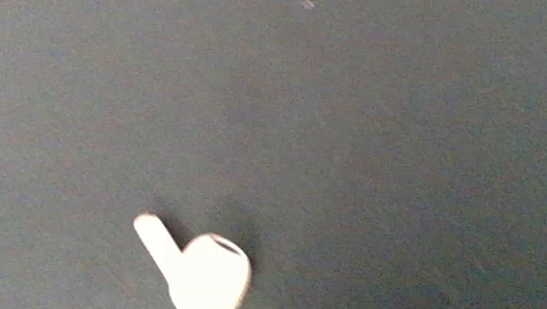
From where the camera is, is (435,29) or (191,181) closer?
(435,29)

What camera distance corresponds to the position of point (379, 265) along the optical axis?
4.34 inches

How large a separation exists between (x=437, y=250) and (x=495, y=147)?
0.076ft

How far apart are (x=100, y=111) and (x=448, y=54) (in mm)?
90

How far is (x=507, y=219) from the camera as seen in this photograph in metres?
0.101

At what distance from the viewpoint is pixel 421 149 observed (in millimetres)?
108

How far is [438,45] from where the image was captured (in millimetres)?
108

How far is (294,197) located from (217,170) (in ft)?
0.068

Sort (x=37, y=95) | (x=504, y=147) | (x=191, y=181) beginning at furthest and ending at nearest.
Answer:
(x=37, y=95) → (x=191, y=181) → (x=504, y=147)

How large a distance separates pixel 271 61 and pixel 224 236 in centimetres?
4.2

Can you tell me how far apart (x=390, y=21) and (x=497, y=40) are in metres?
0.022

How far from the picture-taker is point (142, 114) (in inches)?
5.37

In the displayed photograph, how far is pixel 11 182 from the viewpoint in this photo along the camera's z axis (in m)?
0.154

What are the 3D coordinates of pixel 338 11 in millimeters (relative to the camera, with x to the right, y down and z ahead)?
(14, -32, 117)

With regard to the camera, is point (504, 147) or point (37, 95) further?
point (37, 95)

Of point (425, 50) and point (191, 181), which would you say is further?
point (191, 181)

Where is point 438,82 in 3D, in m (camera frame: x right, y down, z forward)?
(0.034, -0.015, 0.108)

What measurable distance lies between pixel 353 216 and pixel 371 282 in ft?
0.046

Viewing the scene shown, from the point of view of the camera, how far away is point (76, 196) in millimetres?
144

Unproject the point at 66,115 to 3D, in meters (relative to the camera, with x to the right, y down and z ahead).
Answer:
(-0.058, -0.011, 0.147)

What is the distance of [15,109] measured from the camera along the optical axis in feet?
0.509

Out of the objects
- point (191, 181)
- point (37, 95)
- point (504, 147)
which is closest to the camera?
point (504, 147)

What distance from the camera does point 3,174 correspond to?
155 mm
